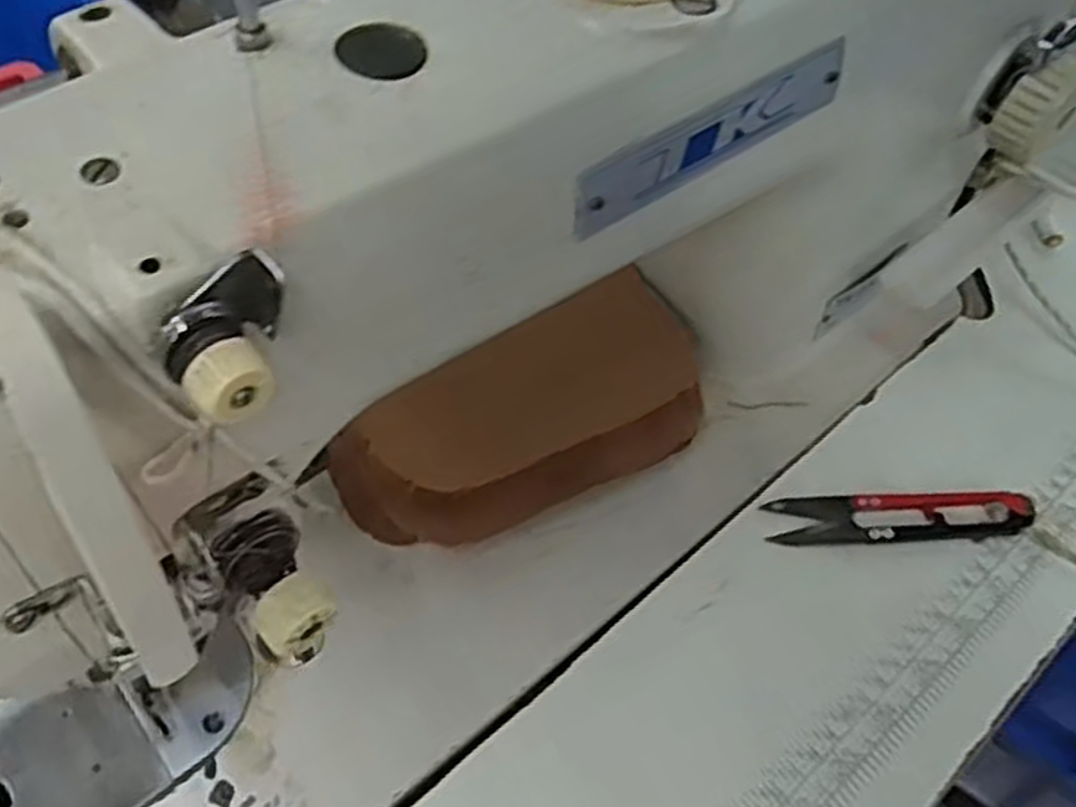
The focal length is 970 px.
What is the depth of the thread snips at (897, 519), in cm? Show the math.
Edges: (767, 514), (1035, 505)
True size ≈ 10.7 cm
Size in the image = √((1035 − 767)² + (514 − 505)²) = 268 px
Distance from the camera = focal length × true size / size in the image = 970 × 10.7 / 268 = 38.7 cm
